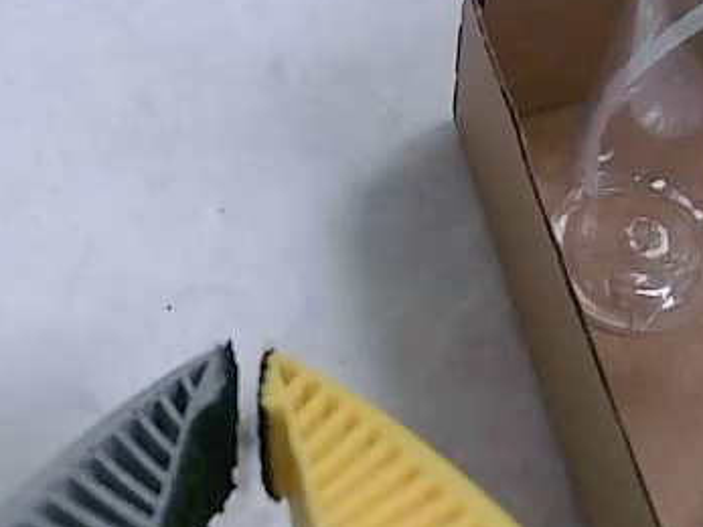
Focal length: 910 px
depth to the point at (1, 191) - 20.9 centimeters.
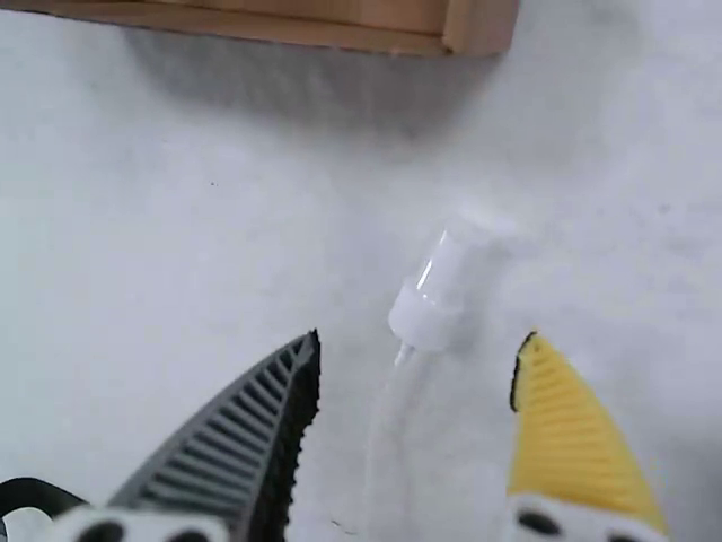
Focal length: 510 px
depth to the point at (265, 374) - 11.0 centimeters.
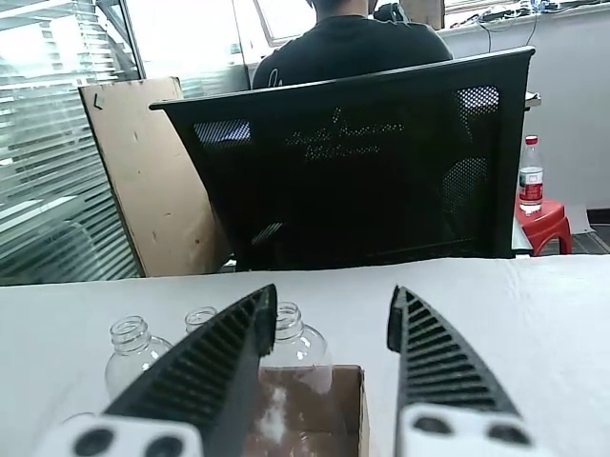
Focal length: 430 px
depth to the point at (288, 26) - 179.6 centimeters.
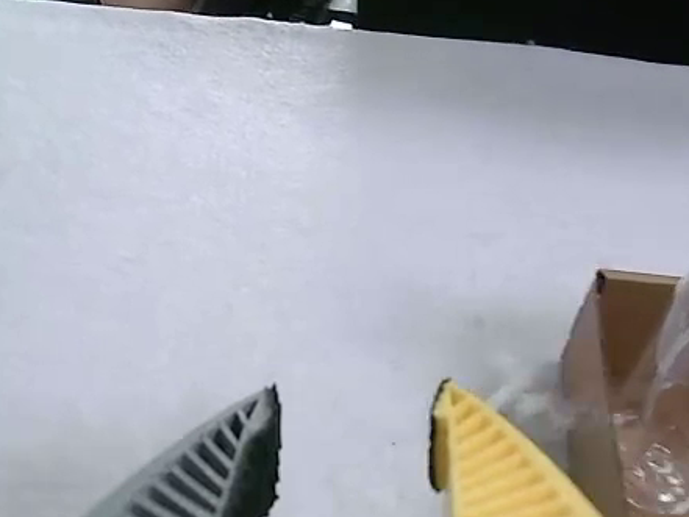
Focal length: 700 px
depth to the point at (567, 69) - 41.8 centimeters.
